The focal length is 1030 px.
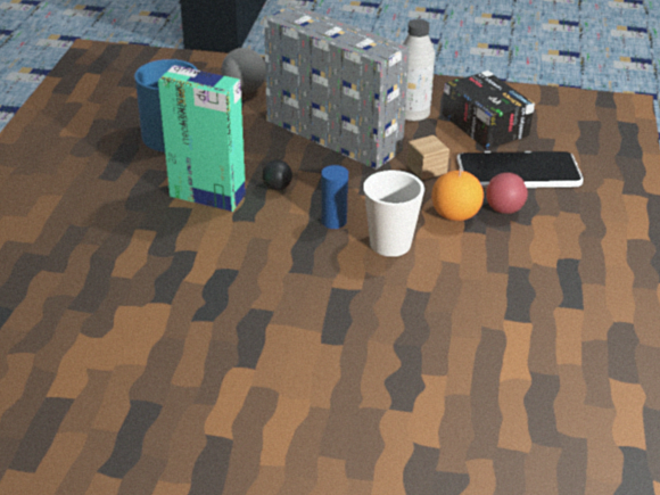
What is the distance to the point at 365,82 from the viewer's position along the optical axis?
4.305 ft

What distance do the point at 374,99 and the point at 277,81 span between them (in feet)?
0.559

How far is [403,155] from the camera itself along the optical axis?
4.615 feet

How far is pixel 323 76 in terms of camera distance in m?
1.356

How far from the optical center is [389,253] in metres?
1.228

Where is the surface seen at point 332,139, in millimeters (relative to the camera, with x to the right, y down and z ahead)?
(4, -148, 1403)

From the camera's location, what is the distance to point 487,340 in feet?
3.663

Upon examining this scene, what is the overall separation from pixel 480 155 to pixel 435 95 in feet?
0.604

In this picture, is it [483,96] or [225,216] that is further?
[483,96]

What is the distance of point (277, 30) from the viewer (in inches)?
53.91

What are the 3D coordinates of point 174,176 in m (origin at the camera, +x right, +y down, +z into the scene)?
(-0.196, -0.089, 1.299)

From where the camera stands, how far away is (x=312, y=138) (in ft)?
4.687

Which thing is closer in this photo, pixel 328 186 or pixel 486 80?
pixel 328 186

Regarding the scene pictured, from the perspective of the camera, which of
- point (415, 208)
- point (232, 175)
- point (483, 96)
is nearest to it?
point (415, 208)

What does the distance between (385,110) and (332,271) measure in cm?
25.1

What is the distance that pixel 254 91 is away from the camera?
153.9 cm

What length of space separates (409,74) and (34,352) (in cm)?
64.9
